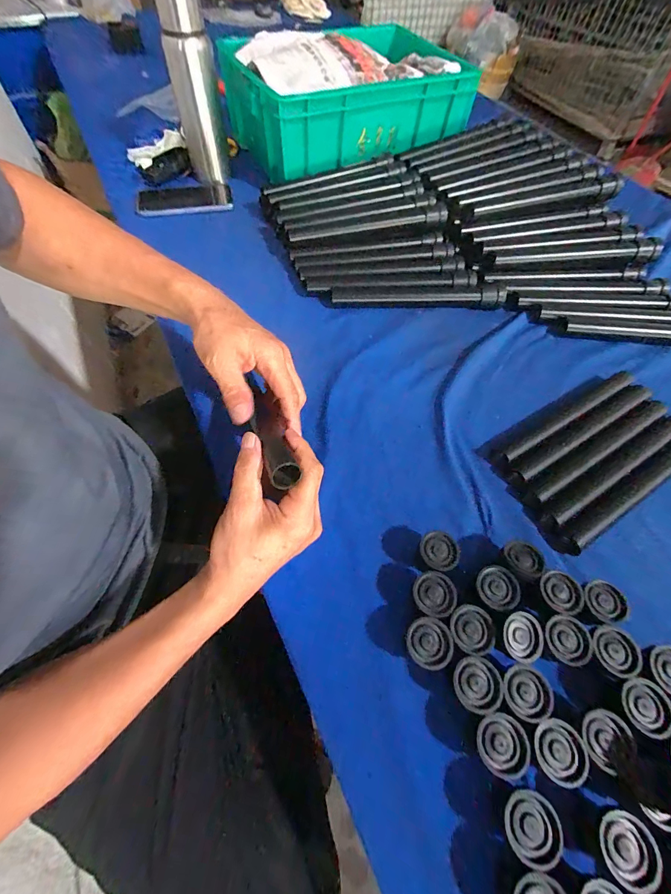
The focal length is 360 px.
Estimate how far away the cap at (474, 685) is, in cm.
27.5
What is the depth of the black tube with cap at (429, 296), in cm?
52.2
